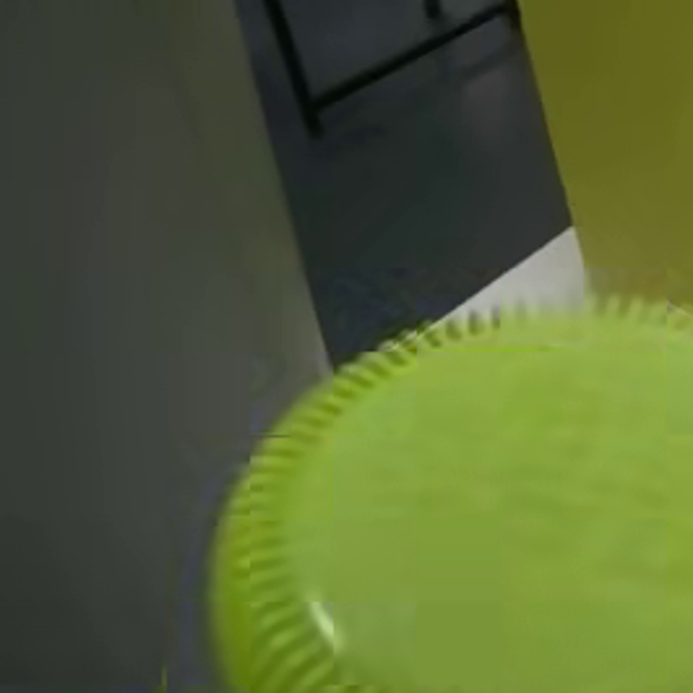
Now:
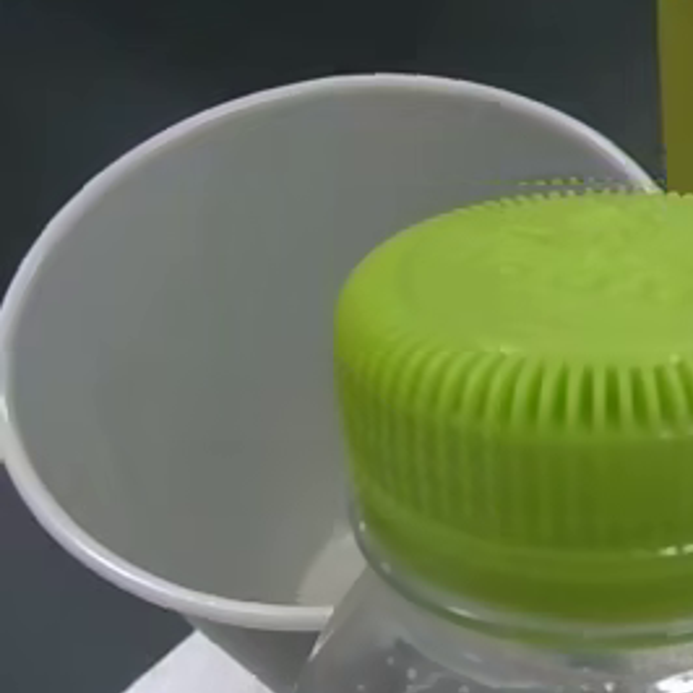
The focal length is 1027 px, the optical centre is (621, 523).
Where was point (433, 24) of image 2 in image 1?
[444, 198]
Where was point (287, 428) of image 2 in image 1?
out of view
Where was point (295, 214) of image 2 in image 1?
out of view
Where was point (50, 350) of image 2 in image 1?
out of view
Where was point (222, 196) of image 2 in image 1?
out of view
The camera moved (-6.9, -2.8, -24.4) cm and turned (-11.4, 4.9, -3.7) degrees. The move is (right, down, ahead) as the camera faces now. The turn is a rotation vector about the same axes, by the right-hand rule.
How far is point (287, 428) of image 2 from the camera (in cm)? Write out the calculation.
Match in image 1: out of view, so can't triangulate
Depth by eye ≈ 45.0 cm
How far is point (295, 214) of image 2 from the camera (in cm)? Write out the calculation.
Match in image 1: out of view, so can't triangulate
Depth by eye ≈ 38.0 cm
